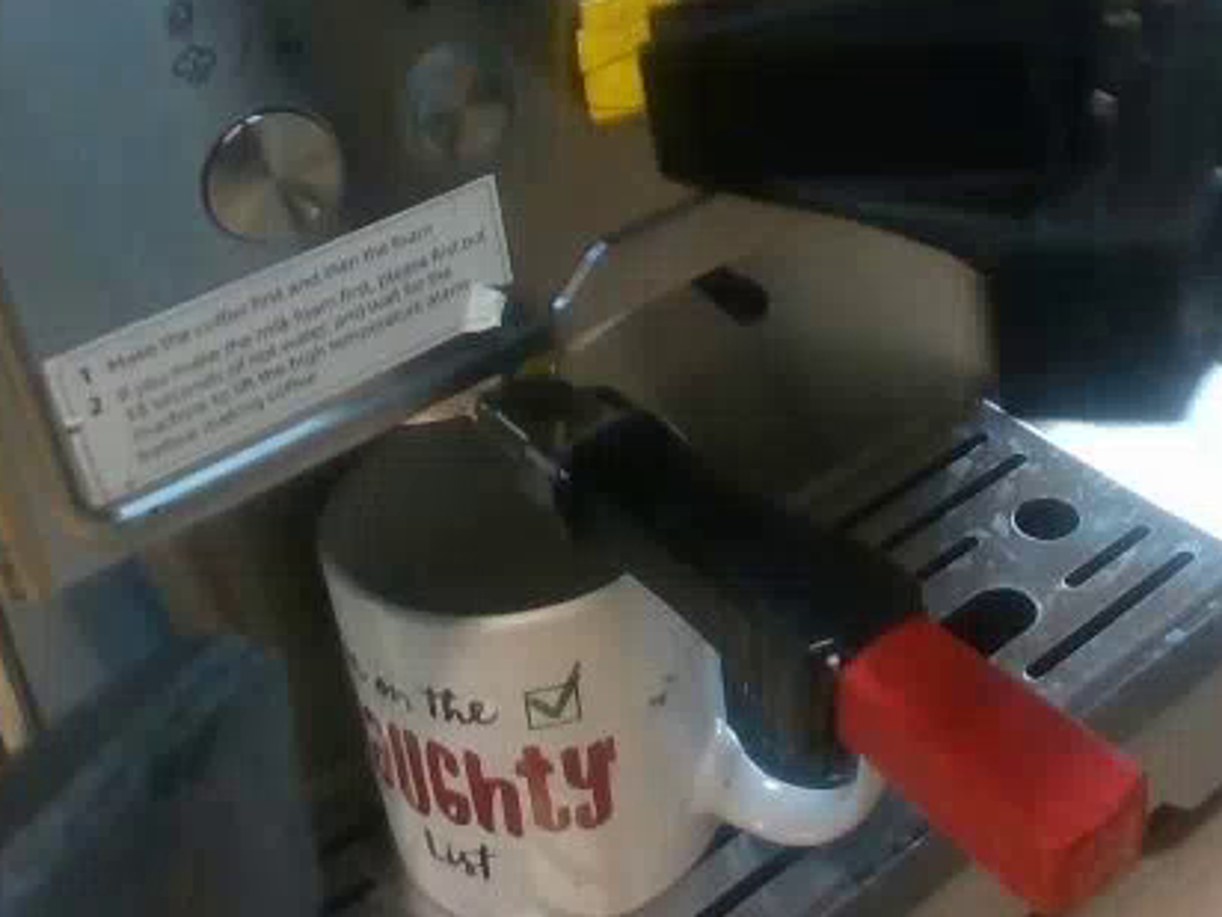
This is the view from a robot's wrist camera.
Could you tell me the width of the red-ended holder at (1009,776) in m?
0.024

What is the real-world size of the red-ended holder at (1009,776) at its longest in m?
0.049

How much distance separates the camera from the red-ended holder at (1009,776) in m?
0.256

